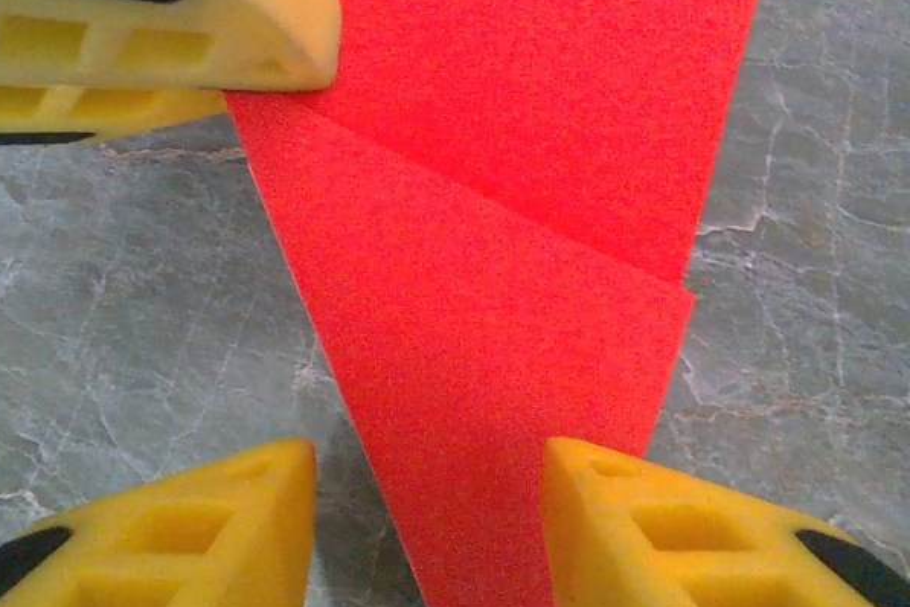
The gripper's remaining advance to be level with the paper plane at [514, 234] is 0.038m.
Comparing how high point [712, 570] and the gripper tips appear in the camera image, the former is lower.
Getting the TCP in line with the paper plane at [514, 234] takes 0.017m right and 0.023m up.
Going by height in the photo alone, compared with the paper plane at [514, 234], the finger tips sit lower.
